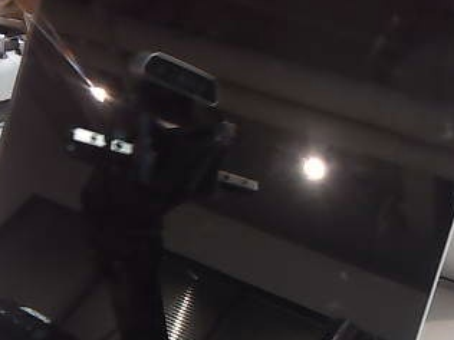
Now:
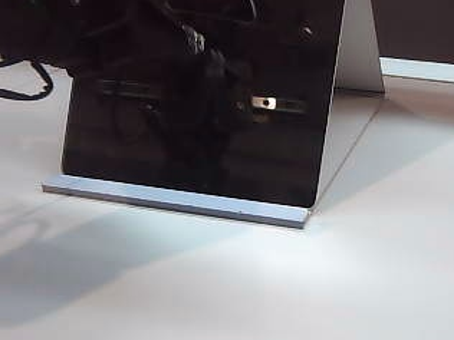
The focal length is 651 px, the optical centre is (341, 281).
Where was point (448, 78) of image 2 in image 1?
out of view
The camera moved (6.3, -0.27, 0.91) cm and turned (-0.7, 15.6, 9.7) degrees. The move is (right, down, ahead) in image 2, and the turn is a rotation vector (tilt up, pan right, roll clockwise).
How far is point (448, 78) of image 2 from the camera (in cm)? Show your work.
Match in image 1: out of view, so can't triangulate
Depth by eye: about 68.7 cm
